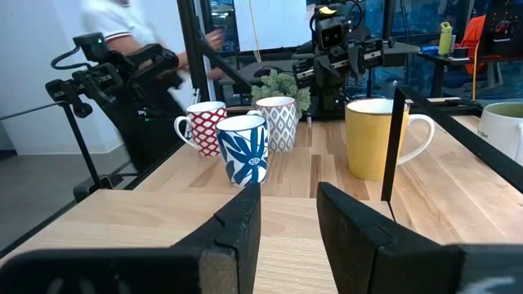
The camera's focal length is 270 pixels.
Which sideways direction should the gripper take to stay clear of the wooden board at (122, 219)?
1: right
2: left

1

which direction does the yellow mug at (362, 129) need to go to line up with the gripper, right or left as seen in the picture?
1: left
2: right

1

Is the yellow mug at (362, 129) down or up from the wooden board at (122, 219) as it appears in the image?
1: up
2: down

1

